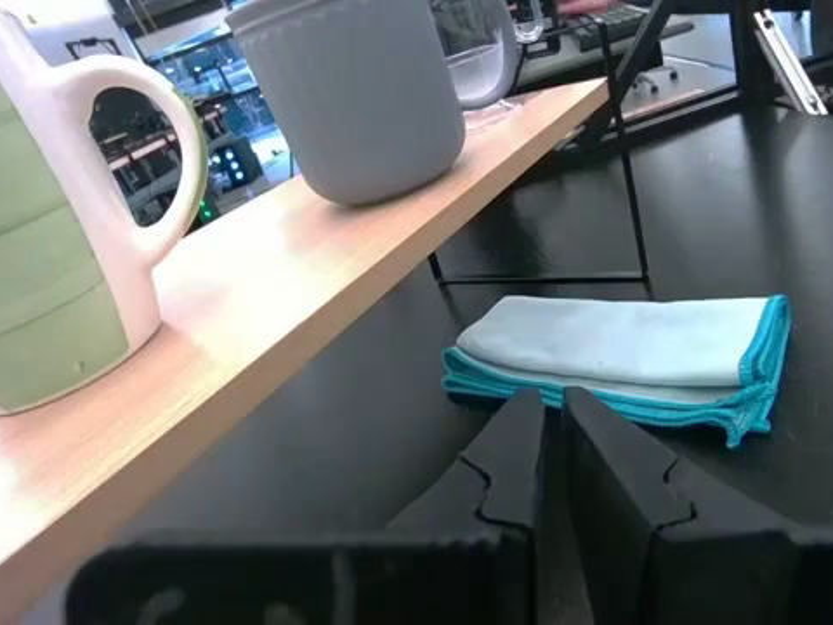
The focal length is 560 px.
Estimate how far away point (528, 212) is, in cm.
62.7
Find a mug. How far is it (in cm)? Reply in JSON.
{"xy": [51, 313], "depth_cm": 16.5}
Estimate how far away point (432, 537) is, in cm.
3.5
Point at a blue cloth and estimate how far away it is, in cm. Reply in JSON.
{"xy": [679, 361], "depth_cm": 29.9}
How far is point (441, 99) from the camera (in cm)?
25.3
